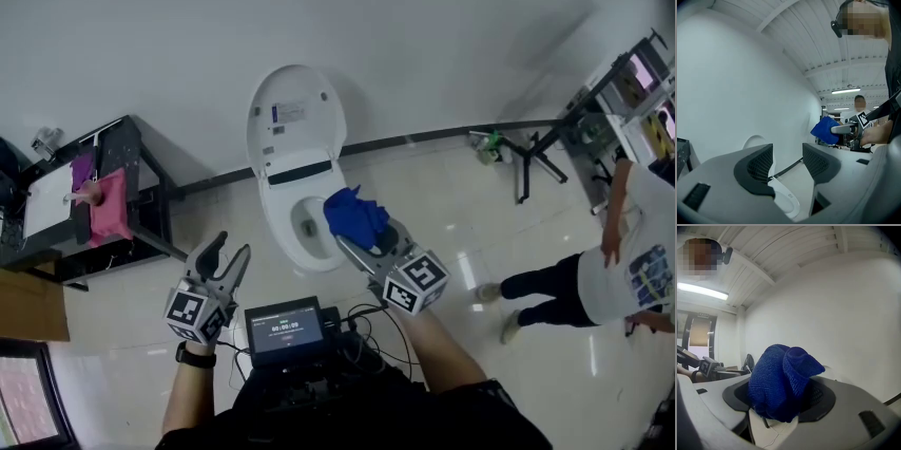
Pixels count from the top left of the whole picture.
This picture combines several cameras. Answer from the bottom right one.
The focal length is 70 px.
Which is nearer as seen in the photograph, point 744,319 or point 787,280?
point 787,280

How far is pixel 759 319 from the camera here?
1267 millimetres

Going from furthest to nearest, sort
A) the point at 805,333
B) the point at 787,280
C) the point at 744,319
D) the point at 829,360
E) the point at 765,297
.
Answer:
1. the point at 744,319
2. the point at 765,297
3. the point at 787,280
4. the point at 805,333
5. the point at 829,360

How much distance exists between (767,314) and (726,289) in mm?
1239

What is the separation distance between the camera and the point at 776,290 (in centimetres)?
113.5

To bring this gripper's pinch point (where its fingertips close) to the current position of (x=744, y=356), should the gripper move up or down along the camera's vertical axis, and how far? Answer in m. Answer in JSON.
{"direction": "down", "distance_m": 0.429}

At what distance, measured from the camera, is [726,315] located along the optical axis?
1.353 metres

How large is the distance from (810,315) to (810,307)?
0.116 m

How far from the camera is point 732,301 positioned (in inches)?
50.56

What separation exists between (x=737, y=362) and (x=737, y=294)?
1.770 metres

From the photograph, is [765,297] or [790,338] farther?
[765,297]

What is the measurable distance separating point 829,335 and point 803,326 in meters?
0.321

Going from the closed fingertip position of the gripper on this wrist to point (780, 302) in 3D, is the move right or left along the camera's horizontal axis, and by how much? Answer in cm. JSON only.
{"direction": "left", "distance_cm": 10.9}

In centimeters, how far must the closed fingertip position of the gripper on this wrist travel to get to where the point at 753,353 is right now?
140.3

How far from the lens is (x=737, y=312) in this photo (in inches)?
61.54

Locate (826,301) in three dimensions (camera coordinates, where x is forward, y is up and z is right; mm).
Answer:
(709, 442, 467)

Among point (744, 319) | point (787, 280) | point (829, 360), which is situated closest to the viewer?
point (829, 360)

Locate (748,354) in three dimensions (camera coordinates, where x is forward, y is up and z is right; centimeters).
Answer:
(131.6, -38.5, -91.8)

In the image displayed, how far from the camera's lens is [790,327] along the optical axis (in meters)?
0.902

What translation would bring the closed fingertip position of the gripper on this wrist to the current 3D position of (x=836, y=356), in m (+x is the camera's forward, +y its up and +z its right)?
(0.500, -0.133, 0.510)

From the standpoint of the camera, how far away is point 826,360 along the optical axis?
64.5cm

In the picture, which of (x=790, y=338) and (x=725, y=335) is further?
(x=725, y=335)

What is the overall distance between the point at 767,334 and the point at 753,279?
4.135 ft

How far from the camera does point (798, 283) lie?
918 mm

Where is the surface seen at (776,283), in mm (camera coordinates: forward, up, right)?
(1156, 1168, -228)

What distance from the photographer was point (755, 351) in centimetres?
124.8

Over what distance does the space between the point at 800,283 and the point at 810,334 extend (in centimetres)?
83.4
